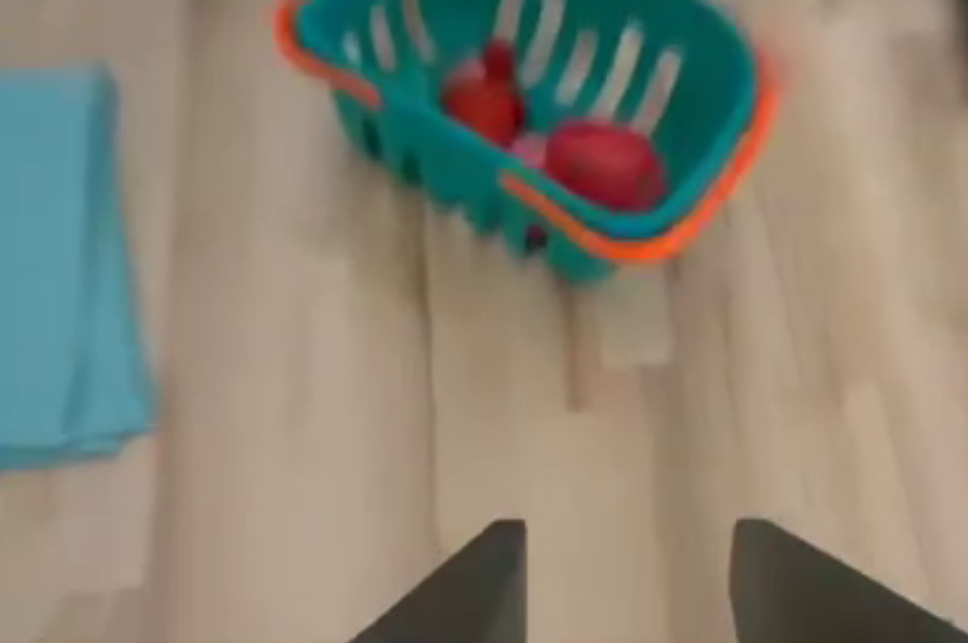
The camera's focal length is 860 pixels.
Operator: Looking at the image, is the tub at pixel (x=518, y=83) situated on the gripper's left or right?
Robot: My answer: left.
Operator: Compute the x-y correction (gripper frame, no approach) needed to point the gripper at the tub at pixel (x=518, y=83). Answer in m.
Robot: The gripper should go 0.037 m left and 0.054 m up.
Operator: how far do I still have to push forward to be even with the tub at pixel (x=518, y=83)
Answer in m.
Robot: Around 0.442 m forward.
